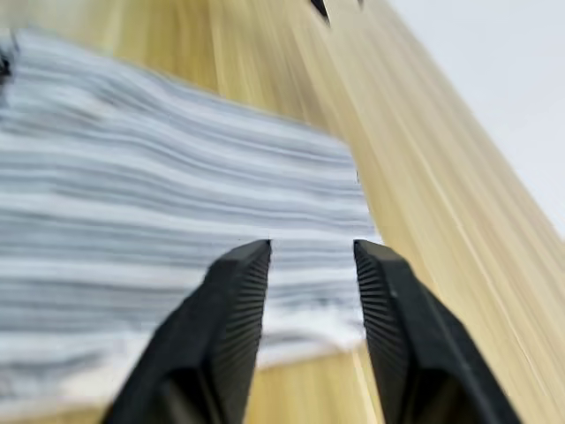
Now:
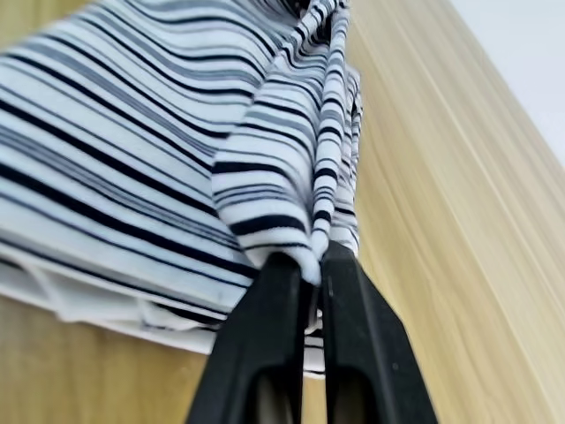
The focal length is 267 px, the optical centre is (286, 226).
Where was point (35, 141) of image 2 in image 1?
[144, 195]
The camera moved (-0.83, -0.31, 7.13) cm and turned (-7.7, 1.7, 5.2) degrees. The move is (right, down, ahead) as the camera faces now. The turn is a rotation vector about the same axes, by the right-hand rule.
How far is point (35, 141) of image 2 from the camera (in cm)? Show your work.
Same point in image 1: (144, 195)
Lens distortion: small
Without the rotation = (144, 195) rotated by (7.7, -1.7, -5.2) degrees = (126, 171)
Parallax in x = 126 - 35 = 91 px
Pixels from centre = 126 - 286 = -160 px
Depth = (focal length · move right - pixels from centre · move ahead) / parallax = (267 · (-0.83) - (-160) · 7.13) / 91 = (-221.61 - (-1140.8)) / 91 = 919.19 / 91 = 10.1 cm
